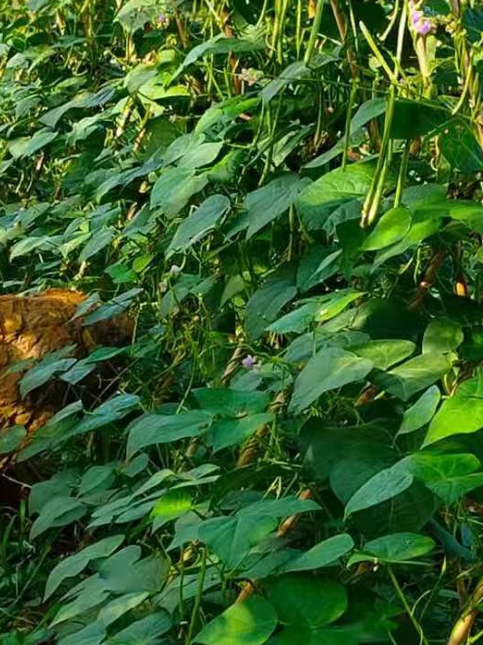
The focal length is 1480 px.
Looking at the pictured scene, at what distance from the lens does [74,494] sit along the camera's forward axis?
7.41 feet

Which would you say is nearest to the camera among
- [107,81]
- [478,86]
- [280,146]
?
[478,86]

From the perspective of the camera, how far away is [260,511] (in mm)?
1402

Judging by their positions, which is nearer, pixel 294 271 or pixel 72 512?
pixel 294 271

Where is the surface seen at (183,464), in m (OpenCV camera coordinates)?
(-0.08, 0.19, 2.02)

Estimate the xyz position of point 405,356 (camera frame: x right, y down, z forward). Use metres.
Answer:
(0.16, 0.03, 1.42)

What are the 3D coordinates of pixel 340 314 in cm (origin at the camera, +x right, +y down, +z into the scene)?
(11, -1, 159)

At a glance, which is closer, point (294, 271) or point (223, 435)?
point (223, 435)

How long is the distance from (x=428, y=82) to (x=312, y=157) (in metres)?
0.35

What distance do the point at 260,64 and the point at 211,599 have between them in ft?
2.49

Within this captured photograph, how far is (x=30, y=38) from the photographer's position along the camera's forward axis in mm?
3435

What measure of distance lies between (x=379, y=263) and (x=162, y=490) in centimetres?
62

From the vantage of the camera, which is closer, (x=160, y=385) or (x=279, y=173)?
(x=279, y=173)

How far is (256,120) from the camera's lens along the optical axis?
187 centimetres

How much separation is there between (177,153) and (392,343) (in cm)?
68

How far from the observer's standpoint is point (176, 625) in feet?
5.94

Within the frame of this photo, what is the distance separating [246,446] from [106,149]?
123cm

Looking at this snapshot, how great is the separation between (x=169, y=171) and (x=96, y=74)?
1.24 m

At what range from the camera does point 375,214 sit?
1.42 m

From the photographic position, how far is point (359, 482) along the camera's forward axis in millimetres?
1405

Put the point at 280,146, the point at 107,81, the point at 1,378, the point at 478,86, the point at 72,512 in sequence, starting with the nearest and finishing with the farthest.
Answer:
the point at 478,86 < the point at 280,146 < the point at 72,512 < the point at 1,378 < the point at 107,81

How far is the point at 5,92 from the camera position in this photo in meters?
3.58

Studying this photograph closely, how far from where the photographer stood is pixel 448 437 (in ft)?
4.36
